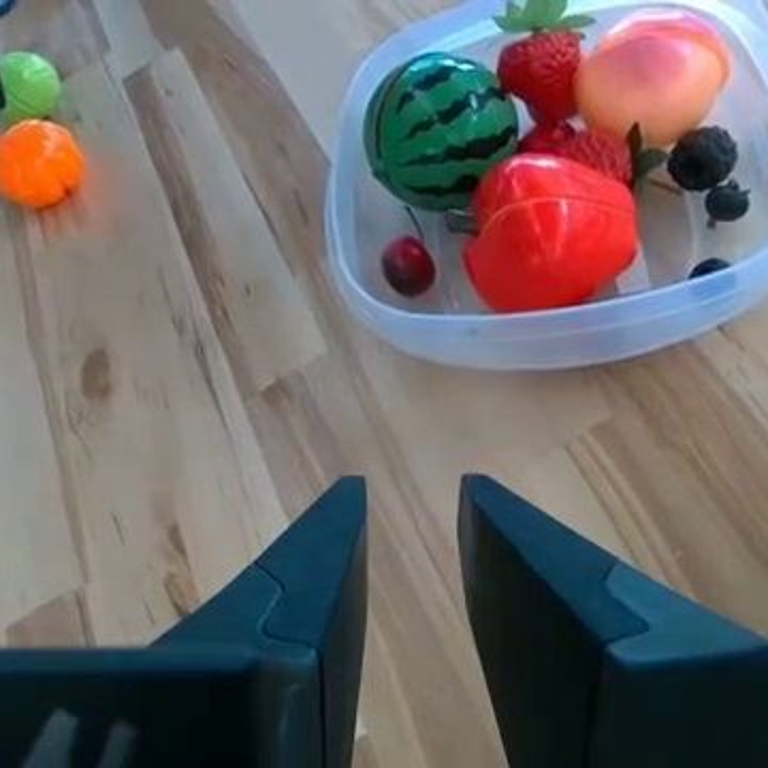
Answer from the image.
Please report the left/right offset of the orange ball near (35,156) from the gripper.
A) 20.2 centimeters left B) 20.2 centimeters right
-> A) 20.2 centimeters left
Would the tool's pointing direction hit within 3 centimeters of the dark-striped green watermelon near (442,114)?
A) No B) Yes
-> A) No
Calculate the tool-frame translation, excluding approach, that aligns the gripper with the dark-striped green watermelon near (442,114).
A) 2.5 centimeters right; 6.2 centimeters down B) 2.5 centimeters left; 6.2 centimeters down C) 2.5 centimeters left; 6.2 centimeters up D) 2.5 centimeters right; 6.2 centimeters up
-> D) 2.5 centimeters right; 6.2 centimeters up
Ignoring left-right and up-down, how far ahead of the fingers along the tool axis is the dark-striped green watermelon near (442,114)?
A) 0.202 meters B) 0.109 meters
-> A) 0.202 meters
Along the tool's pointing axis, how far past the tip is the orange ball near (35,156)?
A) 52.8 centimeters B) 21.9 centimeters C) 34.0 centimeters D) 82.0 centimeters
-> C) 34.0 centimeters
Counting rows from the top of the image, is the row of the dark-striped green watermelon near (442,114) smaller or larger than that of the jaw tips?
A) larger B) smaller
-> B) smaller
